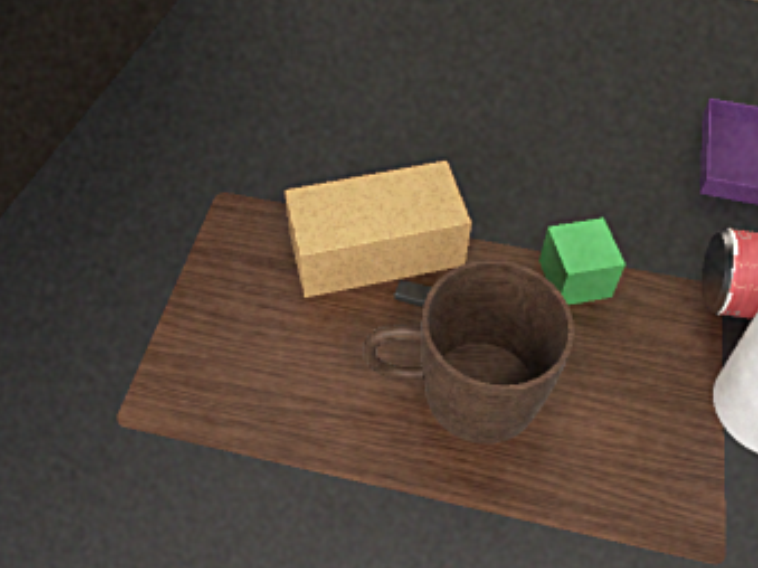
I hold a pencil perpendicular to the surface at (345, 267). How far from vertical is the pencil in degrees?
Approx. 90 deg.
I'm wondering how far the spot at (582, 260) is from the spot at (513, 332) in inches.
Approx. 3.1 inches.
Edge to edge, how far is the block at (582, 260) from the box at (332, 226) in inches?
Approx. 2.4 inches.
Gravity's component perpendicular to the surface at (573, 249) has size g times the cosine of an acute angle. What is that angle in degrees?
Approx. 1 deg.
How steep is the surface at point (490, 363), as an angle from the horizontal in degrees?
Approx. 0 deg.
